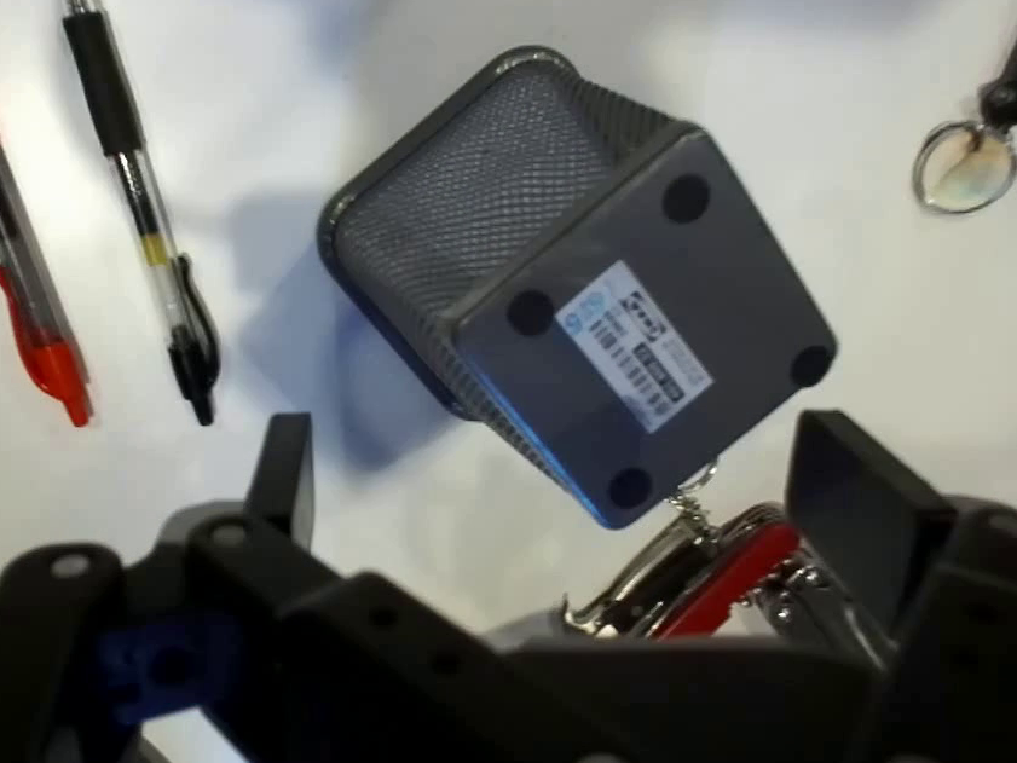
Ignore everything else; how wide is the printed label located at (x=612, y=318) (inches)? ~0.7 in
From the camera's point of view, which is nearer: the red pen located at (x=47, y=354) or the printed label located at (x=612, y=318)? the printed label
